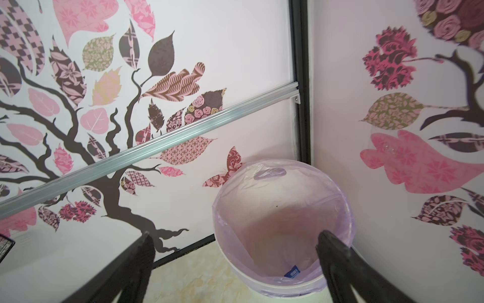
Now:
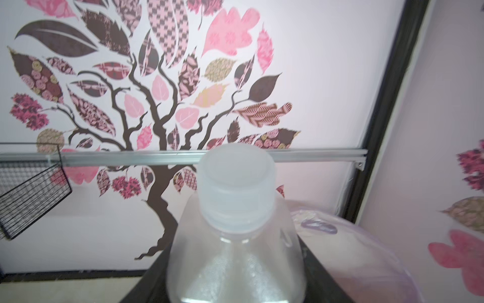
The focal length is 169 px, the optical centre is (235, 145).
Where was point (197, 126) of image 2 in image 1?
[113, 126]
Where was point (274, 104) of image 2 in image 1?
[185, 70]
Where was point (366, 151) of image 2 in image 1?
[297, 83]
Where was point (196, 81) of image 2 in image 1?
[80, 78]
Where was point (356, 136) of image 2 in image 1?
[285, 71]
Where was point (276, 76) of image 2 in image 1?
[170, 37]
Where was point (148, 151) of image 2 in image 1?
[76, 171]
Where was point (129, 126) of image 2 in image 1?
[37, 156]
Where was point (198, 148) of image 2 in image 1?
[128, 146]
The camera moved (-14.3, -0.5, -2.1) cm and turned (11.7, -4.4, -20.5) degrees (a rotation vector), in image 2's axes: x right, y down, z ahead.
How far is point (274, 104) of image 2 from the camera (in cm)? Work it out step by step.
Match in image 1: (185, 70)
Lens distortion: small, but non-square pixels can throw off triangulation
Depth by eye: about 45.4 cm
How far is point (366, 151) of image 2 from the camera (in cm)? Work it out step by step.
Match in image 1: (297, 83)
Lens distortion: small
Without the rotation = (297, 83) rotated by (-11.7, 4.4, 20.5) degrees = (321, 145)
Disparity in x = 321 - 366 = -45 px
Pixels from centre = 321 - 235 = 86 px
Depth = (focal length * move right - pixels from centre * move ahead) / disparity = (169 * (-14.3) - 86 * (-2.1)) / (-45) = (-2416.7 - (-180.6)) / (-45) = -2236.1 / (-45) = 49.7 cm
